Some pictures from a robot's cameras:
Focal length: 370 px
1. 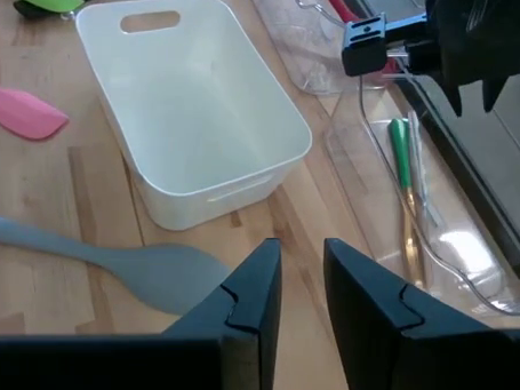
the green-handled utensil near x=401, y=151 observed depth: 424 mm
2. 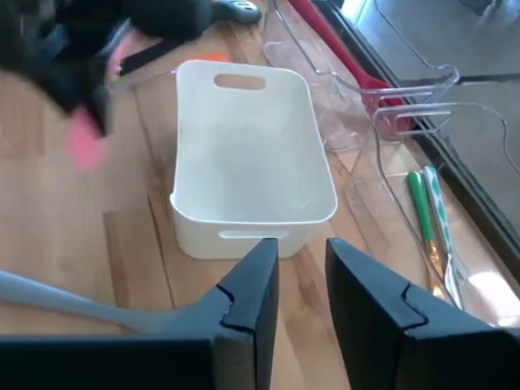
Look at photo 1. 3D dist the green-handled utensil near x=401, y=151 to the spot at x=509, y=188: 134 mm
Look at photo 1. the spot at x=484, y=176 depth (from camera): 422 mm
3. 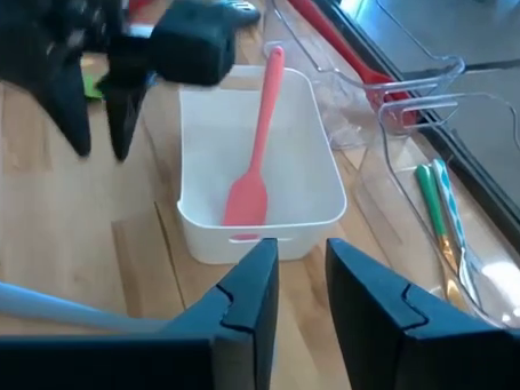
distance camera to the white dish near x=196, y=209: 376 mm
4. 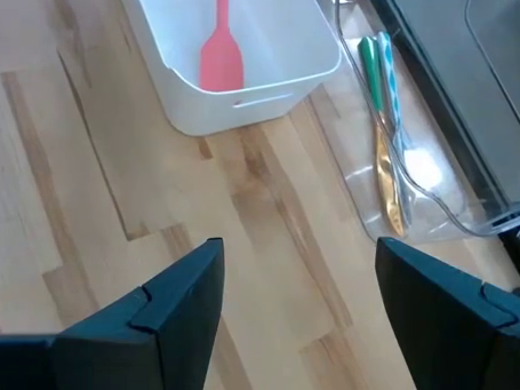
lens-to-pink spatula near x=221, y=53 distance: 329 mm
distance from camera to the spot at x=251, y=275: 298 mm
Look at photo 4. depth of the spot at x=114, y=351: 47 mm
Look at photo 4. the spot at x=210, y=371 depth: 266 mm
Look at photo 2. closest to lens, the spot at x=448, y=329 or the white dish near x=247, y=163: the spot at x=448, y=329
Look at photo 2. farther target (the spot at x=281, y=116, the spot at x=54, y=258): the spot at x=281, y=116
